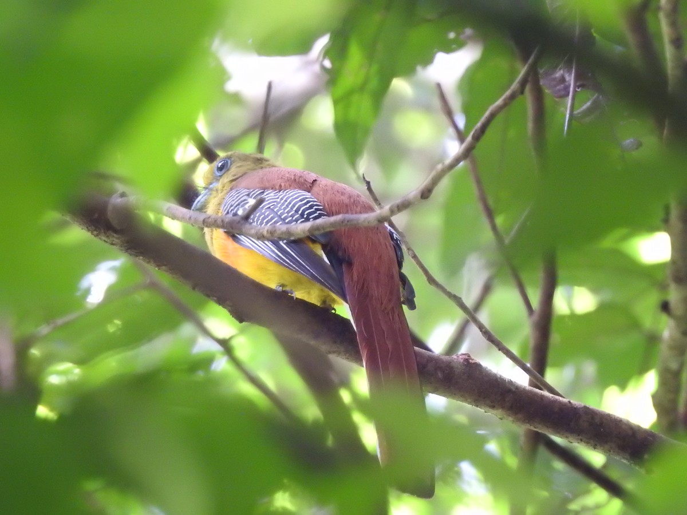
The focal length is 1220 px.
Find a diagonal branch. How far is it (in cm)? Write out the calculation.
Pixel: (344, 339)
Edges: (68, 215), (670, 446)
Span in the image = √((670 - 68)² + (446 - 215)²) = 645 px
Real span ≈ 36.1 cm
Depth = focal length × real span / span in the image = 1220 × 36.1 / 645 = 68.3 cm
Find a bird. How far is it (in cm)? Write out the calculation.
Pixel: (326, 275)
Edges: (238, 151), (433, 492)
Span in the image = √((433 - 238)² + (492 - 151)²) = 393 px
Real span ≈ 25.0 cm
Depth = focal length × real span / span in the image = 1220 × 25.0 / 393 = 77.6 cm
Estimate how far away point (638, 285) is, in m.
0.815
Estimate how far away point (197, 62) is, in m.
0.333
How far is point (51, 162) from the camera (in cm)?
32.5
